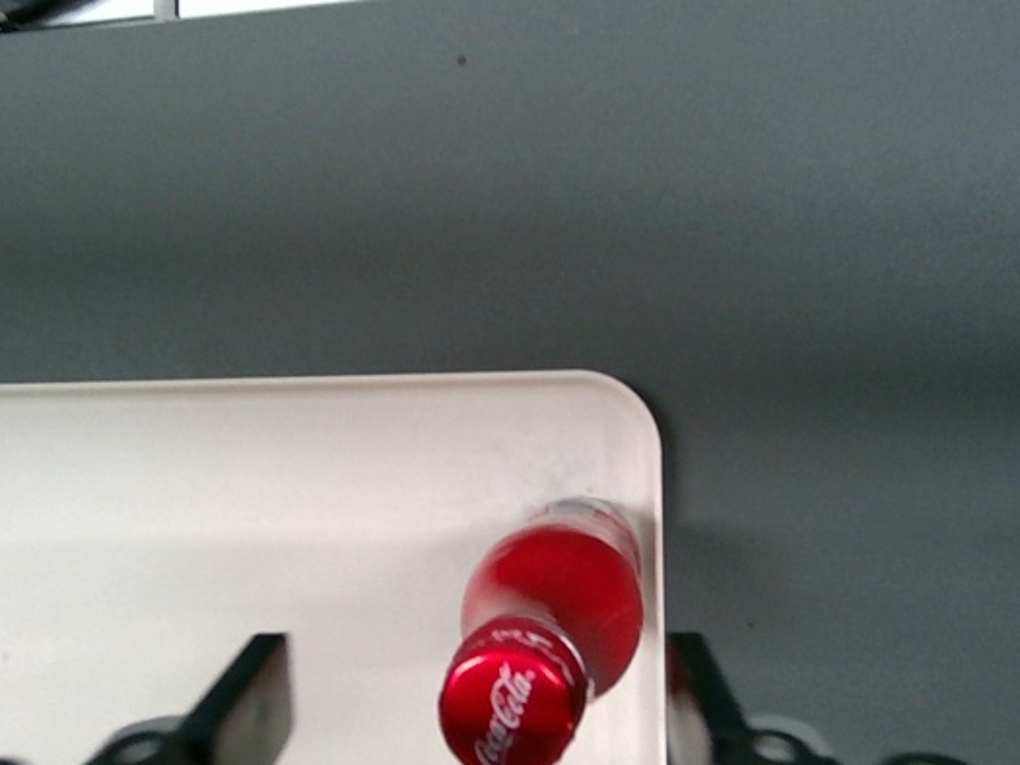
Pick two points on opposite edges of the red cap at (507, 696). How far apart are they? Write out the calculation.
True span: about 2.7 cm
Edge pixels: (448, 677), (577, 720)
Apparent span = sqrt((577 - 448)^2 + (720 - 677)^2) = 136 px
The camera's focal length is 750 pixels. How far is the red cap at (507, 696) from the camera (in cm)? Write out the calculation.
Distance = focal length * true span / apparent span = 750 * 2.7 / 136 = 14.9 cm
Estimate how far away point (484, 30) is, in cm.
34.2
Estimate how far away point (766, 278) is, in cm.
32.1
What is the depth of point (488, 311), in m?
0.33
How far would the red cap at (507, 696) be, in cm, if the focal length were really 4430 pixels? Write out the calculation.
Distance = focal length * true span / apparent span = 4430 * 2.7 / 136 = 87.9 cm
